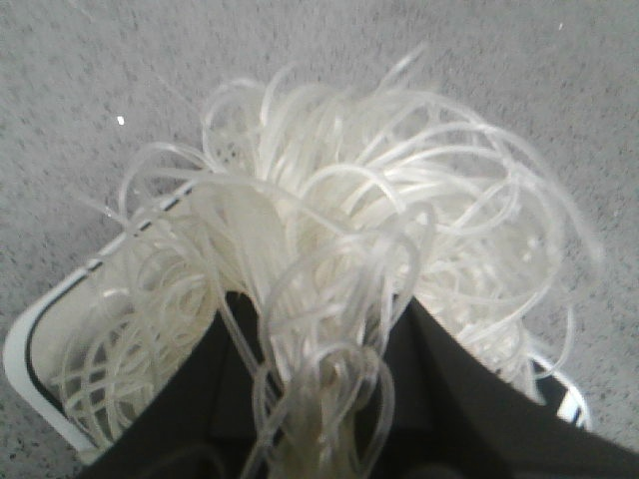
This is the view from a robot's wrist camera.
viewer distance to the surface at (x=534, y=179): 288 millimetres
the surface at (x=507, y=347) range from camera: 172 millimetres
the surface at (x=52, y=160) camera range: 223 millimetres
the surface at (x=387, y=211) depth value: 127 millimetres
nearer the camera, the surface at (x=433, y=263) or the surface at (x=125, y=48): the surface at (x=433, y=263)
